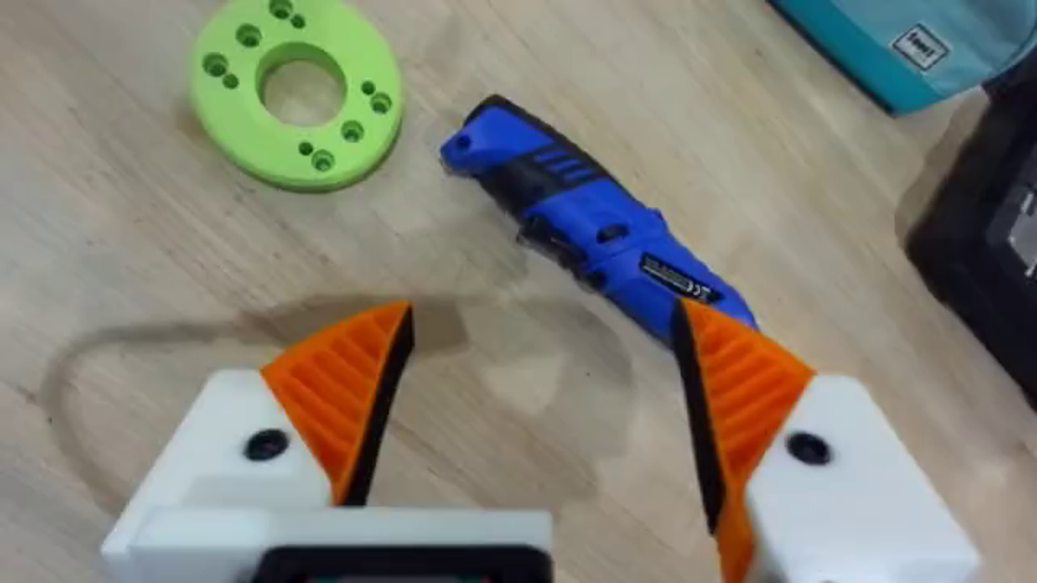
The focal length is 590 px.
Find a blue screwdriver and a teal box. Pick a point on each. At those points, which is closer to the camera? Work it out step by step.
Blue screwdriver: at (592, 243), depth ≈ 28.9 cm
Teal box: at (908, 47), depth ≈ 36.6 cm
Comparison: 28.9 < 36.6
Closer: blue screwdriver
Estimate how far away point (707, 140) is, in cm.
35.7
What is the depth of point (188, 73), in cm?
26.5
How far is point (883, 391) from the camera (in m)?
0.399
